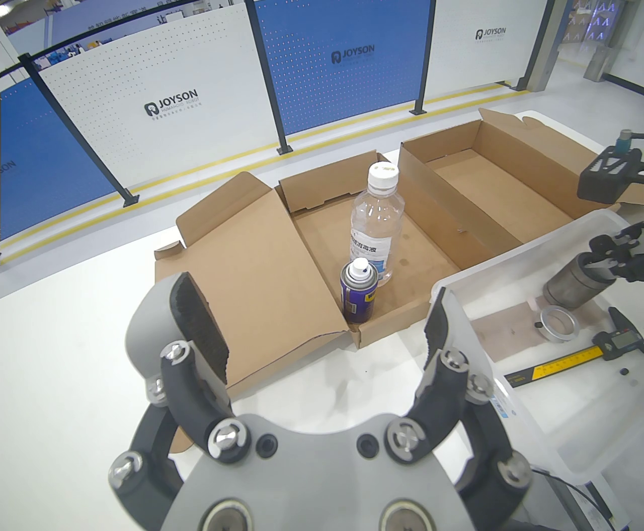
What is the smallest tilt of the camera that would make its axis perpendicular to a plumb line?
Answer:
53 deg
